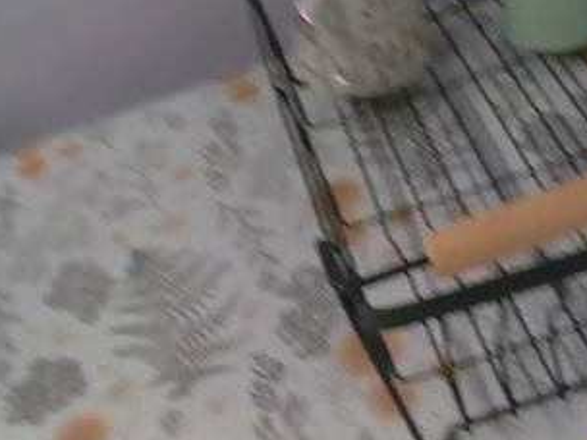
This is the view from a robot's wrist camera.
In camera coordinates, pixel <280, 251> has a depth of 599 millimetres.
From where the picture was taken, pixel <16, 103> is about 827 millimetres away.
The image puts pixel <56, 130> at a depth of 854 millimetres.
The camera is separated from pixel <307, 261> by 585 millimetres.
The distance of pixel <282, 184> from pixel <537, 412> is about 279 millimetres.
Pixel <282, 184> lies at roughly 651 millimetres from the camera.
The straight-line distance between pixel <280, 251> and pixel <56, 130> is 360 millimetres.
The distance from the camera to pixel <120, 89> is 836 millimetres.
